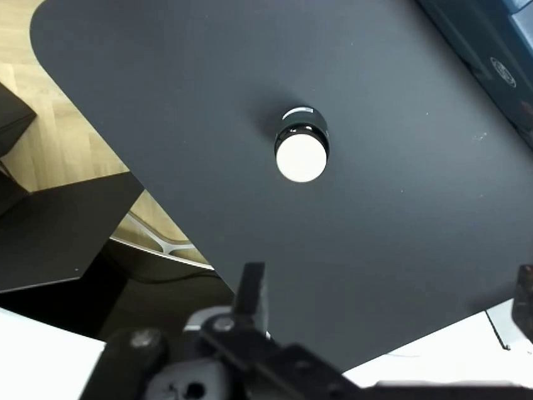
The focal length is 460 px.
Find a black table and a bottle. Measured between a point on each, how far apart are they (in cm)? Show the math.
Black table: at (405, 239), depth ~ 68.5 cm
Bottle: at (303, 123), depth ~ 52.2 cm
Difference in the image plane ~ 20.2 cm
Depth difference = 68.5 - 52.2 = 16.3 cm
Total distance = sqrt(difference in the image plane**2 + depth difference**2) = sqrt(20.2**2 + 16.3**2) = 26.0 cm
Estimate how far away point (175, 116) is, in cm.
60.1
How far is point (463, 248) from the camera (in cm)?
69.1
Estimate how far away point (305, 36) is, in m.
0.56
